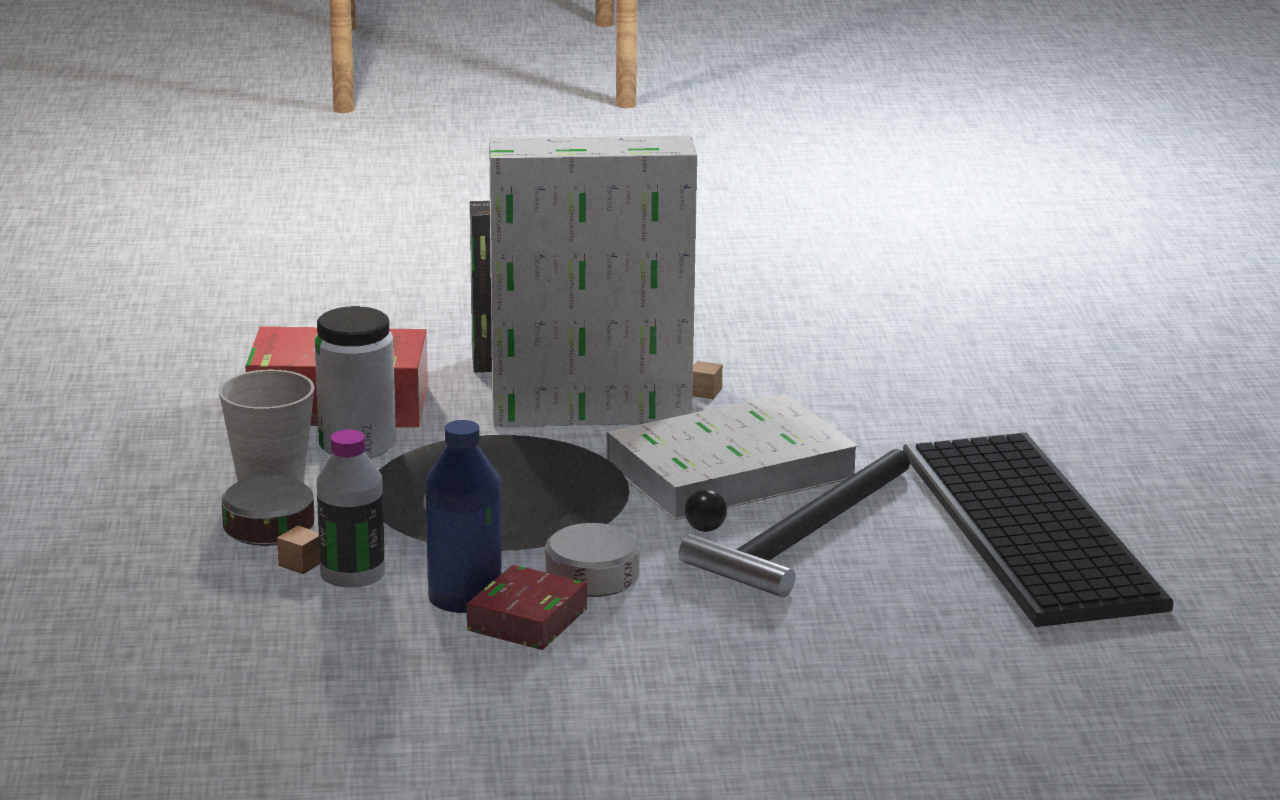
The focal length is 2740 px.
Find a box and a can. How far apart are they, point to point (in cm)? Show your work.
Box: at (527, 607), depth ≈ 236.9 cm
Can: at (266, 508), depth ≈ 252.0 cm
Gap across the image ≈ 25.8 cm
Depth gap = 252.0 - 236.9 = 15.1 cm
Straight-line distance = √(gap across the image² + depth gap²) = √(25.8² + 15.1²) = 29.9 cm
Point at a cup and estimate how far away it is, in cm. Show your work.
Position in the image: (268, 422)
Opposite edges: (226, 425), (309, 426)
Apparent span = √((309 - 226)² + (426 - 425)²) = 83 px
Actual span ≈ 7.8 cm
Distance = focal length × actual span / apparent span = 2740 × 7.8 / 83 = 257.5 cm
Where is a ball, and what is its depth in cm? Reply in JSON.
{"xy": [705, 510], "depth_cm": 254.0}
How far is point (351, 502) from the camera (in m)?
2.421
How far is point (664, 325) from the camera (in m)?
2.735
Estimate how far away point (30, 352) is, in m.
2.928
